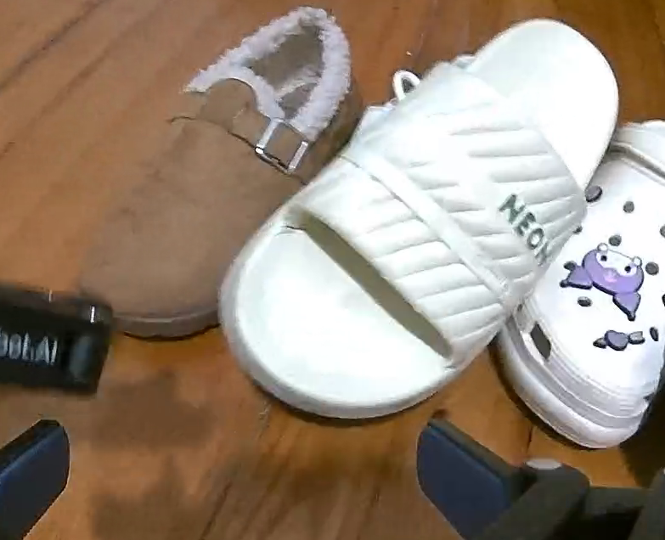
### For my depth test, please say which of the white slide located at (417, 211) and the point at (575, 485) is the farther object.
white slide located at (417, 211)

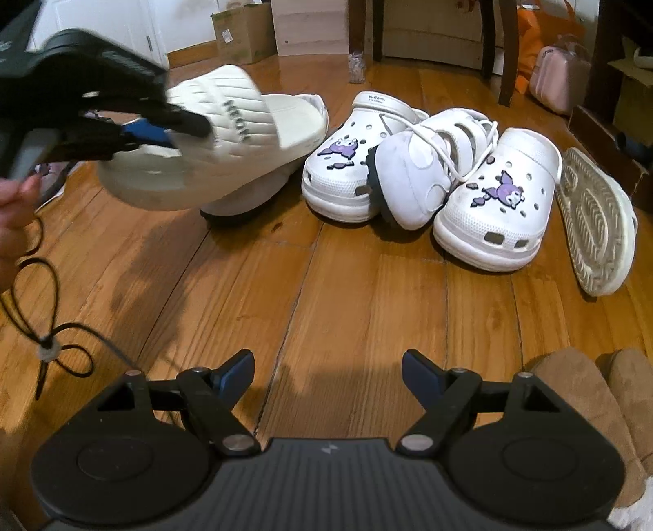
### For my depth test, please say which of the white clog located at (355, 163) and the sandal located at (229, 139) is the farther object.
white clog

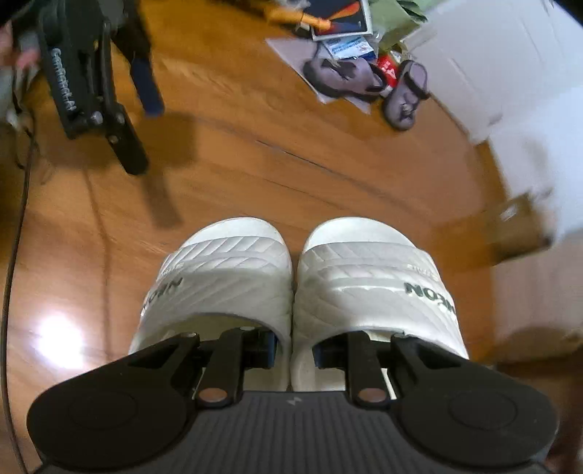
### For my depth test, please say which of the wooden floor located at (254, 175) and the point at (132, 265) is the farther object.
wooden floor located at (254, 175)

